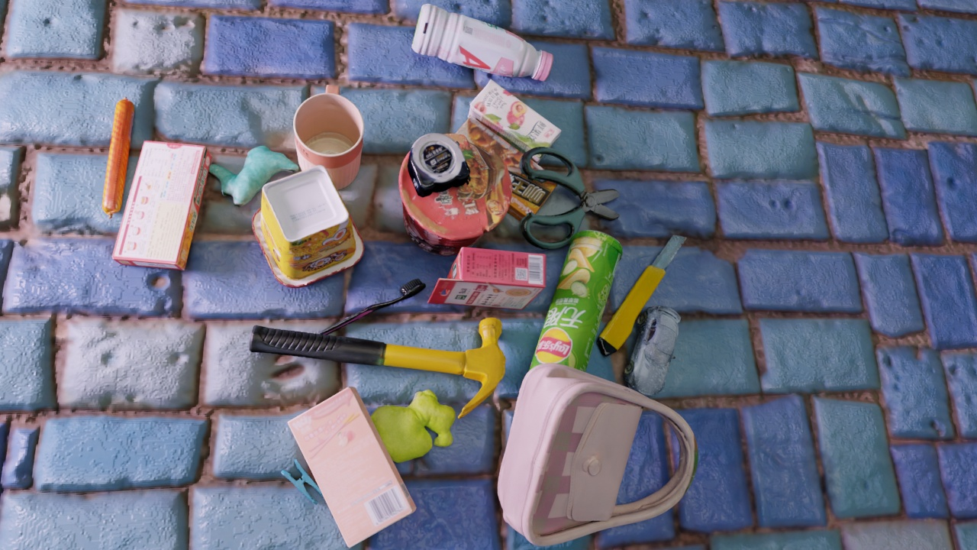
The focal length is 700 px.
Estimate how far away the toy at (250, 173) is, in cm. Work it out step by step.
Opposite edges: (222, 194), (284, 154)
Physical span: about 9.2 cm
Span in the image = sqrt((284 - 222)^2 + (194 - 154)^2) = 74 px
Distance = focal length * physical span / span in the image = 700 * 9.2 / 74 = 87.0 cm
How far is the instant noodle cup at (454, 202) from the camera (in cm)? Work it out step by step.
Opposite edges: (455, 133), (455, 254)
Physical span: about 15.2 cm
Span in the image = 254 - 133 = 121 px
Distance = focal length * physical span / span in the image = 700 * 15.2 / 121 = 87.9 cm
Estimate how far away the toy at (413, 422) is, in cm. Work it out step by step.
Opposite edges: (381, 438), (454, 410)
Physical span: about 9.2 cm
Span in the image = sqrt((454 - 381)^2 + (438 - 410)^2) = 78 px
Distance = focal length * physical span / span in the image = 700 * 9.2 / 78 = 82.6 cm
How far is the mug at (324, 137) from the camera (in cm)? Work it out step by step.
Opposite edges: (337, 85), (338, 190)
Physical span: about 13.1 cm
Span in the image = sqrt((338 - 337)^2 + (190 - 85)^2) = 105 px
Distance = focal length * physical span / span in the image = 700 * 13.1 / 105 = 87.3 cm
